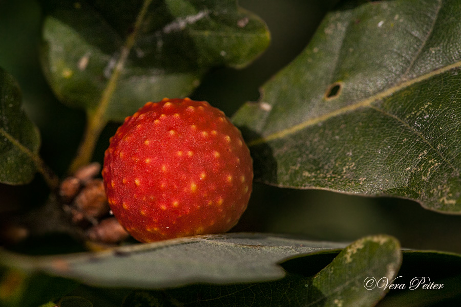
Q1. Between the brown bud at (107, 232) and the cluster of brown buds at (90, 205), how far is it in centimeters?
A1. approx. 0.4 cm

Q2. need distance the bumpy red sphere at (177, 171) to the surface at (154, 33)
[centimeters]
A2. approx. 2.4 cm

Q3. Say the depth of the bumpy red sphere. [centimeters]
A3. approx. 6.9 cm

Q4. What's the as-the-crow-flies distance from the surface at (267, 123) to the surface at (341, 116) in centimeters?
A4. approx. 1.1 cm

